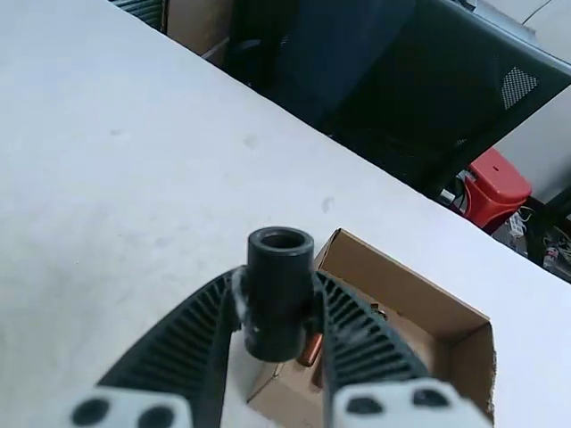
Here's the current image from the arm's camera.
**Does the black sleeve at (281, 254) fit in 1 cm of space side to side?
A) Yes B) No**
B

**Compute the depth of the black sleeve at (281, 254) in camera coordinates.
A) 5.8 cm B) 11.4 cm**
B

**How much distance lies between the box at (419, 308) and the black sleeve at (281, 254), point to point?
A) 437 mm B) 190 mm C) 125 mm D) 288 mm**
D

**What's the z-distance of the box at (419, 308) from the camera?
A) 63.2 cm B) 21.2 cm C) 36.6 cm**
C

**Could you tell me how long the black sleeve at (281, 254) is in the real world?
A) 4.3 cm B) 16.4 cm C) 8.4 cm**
A

